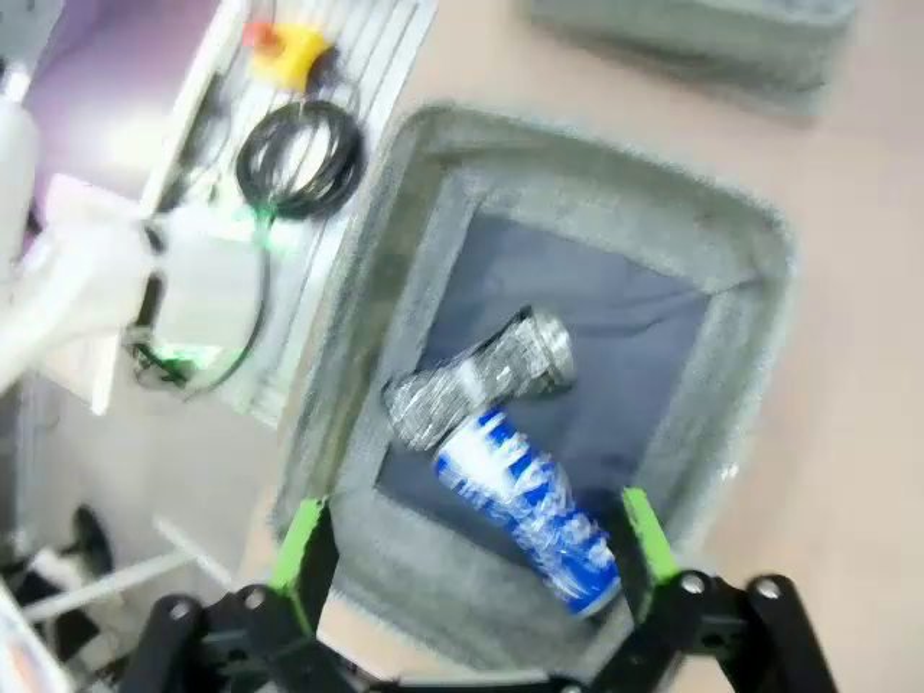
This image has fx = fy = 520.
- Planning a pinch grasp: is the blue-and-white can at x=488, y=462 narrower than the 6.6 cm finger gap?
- yes
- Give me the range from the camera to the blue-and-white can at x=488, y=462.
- Its depth is about 312 mm.
